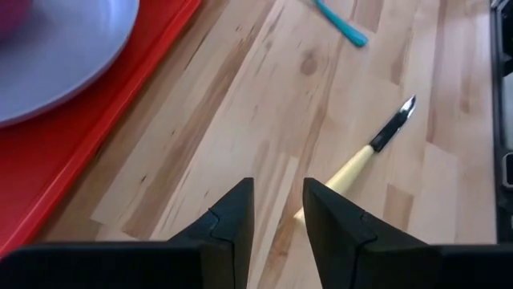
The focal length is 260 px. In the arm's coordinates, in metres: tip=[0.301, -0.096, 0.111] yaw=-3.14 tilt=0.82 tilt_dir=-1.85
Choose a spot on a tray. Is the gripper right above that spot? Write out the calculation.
Tray: pixel (49, 144)
Spot straight below the gripper: (231, 227)
Error right in the image ~ -0.139 m
Error up in the image ~ 0.051 m
Image right, in the arm's axes = (cos(yaw), sin(yaw)) = (cos(-3.14), sin(-3.14)) = (-1.000, -0.002)
Image up, in the arm's axes = (-sin(yaw), cos(yaw)) = (0.002, -1.000)
Move = error right * image right + error up * image up = -0.139 * (-1.000, -0.002) + 0.051 * (0.002, -1.000) = (0.139, -0.051) m
Goal = tip + move = (0.301, -0.096) + (0.139, -0.051) = (0.440, -0.147) m
Length of the move = sqrt(0.139**2 + (-0.051)**2) = 0.148 m
Lined up (within 0.02 m)? 0.148 >= 0.02, so no
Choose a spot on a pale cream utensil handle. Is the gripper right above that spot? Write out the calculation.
Pale cream utensil handle: pixel (339, 183)
Spot straight below the gripper: (231, 227)
Error right in the image ~ 0.092 m
Error up in the image ~ 0.039 m
Image right, in the arm's axes = (cos(yaw), sin(yaw)) = (cos(-3.14), sin(-3.14)) = (-1.000, -0.002)
Image up, in the arm's axes = (-sin(yaw), cos(yaw)) = (0.002, -1.000)
Move = error right * image right + error up * image up = 0.092 * (-1.000, -0.002) + 0.039 * (0.002, -1.000) = (-0.092, -0.039) m
Goal = tip + move = (0.301, -0.096) + (-0.092, -0.039) = (0.209, -0.135) m
Length of the move = sqrt((-0.092)**2 + (-0.039)**2) = 0.100 m
Lined up (within 0.02 m)? 0.100 >= 0.02, so no
